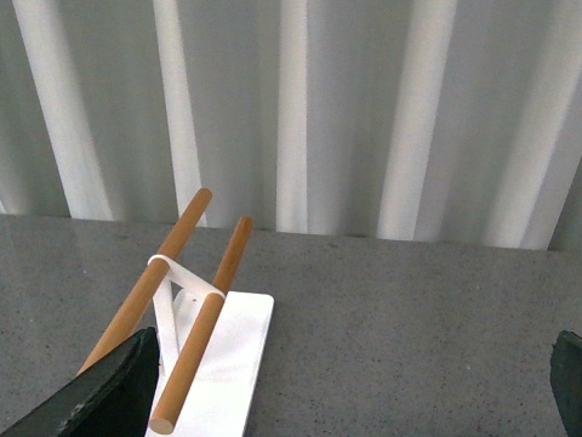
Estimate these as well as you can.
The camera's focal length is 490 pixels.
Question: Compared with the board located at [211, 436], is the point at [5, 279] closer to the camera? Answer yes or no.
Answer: no

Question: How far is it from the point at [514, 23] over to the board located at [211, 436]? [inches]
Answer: I get 21.3 inches.

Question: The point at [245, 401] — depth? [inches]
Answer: 16.4 inches from the camera.

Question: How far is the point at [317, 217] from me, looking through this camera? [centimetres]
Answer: Somewhere near 67.3 centimetres.

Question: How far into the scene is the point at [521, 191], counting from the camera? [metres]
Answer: It's 0.634 metres away.

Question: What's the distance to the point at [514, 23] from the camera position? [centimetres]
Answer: The camera is 55.7 centimetres from the point at [514, 23].

